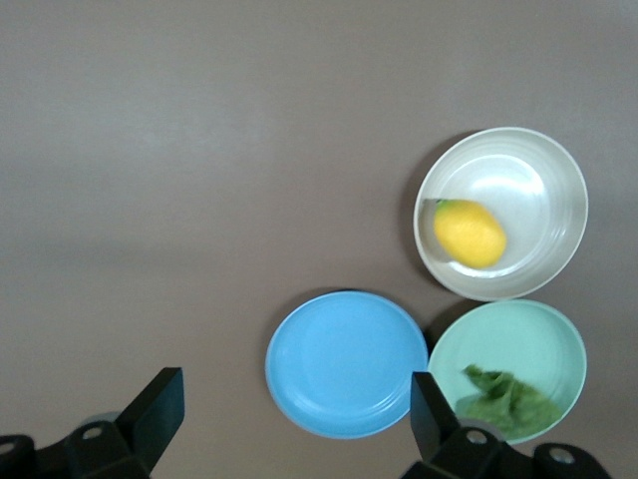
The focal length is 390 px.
**Question:** what's the x/y/z offset of the lemon from the fingertips in cm? camera axes: x right, y down, z forward
**Answer:** (16.6, -7.1, 23.9)

